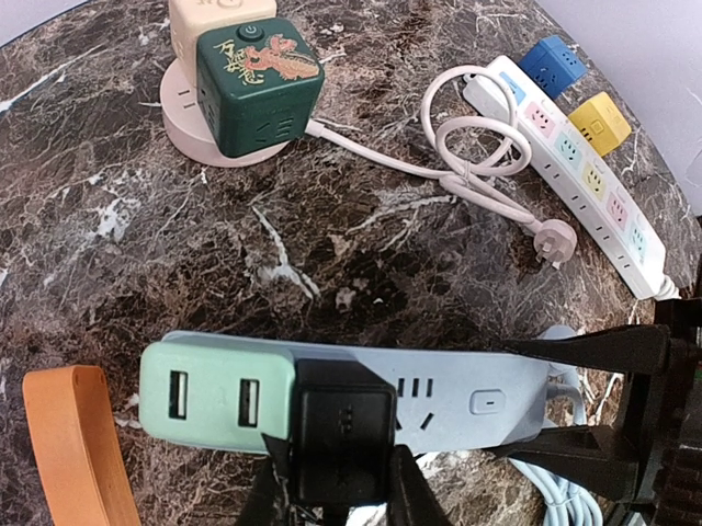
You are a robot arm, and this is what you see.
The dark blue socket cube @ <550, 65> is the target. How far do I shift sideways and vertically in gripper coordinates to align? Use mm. 222 mm to the right / 153 mm up
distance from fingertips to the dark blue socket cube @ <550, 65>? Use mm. 422 mm
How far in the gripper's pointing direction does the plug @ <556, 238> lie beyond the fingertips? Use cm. 19.7 cm
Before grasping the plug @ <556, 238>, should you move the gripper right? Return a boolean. true
